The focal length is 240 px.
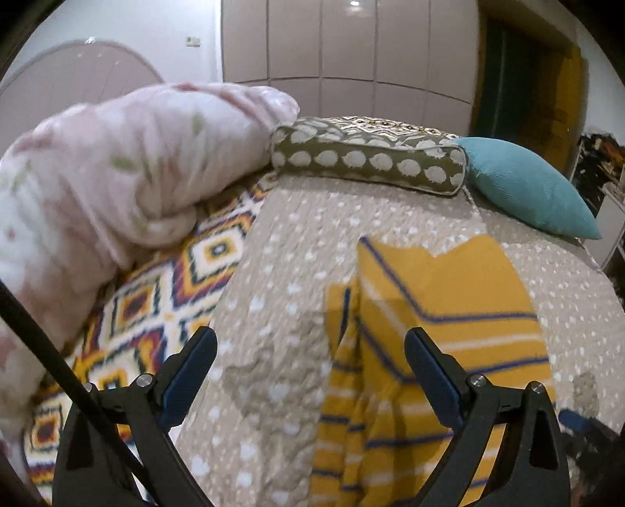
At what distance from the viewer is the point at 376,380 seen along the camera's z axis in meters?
0.146

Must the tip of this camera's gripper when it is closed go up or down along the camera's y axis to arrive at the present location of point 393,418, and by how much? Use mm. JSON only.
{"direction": "down", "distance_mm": 63}

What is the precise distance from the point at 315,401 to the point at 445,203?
427mm

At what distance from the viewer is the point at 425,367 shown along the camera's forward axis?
0.083 m

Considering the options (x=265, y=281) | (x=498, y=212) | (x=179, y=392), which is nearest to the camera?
(x=179, y=392)

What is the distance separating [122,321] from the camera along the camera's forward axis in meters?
0.219

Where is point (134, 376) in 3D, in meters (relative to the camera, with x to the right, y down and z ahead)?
(-0.178, 0.116, 0.172)

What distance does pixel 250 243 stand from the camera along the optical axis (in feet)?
1.054

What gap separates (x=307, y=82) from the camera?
5.071 ft

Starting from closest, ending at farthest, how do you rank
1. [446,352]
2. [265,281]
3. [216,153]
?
[446,352]
[265,281]
[216,153]

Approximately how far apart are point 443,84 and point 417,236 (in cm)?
192.1

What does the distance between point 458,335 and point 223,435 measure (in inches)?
7.68

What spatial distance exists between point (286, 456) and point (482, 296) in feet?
0.665

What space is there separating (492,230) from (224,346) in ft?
1.537

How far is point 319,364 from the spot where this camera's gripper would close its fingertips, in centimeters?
8.8

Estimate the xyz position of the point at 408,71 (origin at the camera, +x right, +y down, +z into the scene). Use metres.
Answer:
(0.757, -1.483, 1.326)

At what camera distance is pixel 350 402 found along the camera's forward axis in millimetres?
148

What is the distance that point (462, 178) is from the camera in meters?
0.381

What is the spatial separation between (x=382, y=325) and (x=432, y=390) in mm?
92

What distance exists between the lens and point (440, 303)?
16.5cm

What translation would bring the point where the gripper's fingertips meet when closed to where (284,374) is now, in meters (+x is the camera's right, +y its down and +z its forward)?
(-0.023, 0.063, 0.059)

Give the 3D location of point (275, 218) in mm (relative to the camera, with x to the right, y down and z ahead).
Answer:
(-56, -68, 370)

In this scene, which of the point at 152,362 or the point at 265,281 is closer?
the point at 152,362

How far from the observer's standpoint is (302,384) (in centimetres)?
18.4

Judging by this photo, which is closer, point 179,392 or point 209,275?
point 179,392

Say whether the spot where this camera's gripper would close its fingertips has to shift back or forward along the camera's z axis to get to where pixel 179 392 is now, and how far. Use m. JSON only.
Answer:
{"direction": "back", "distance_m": 0.064}

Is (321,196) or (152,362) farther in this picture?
(321,196)
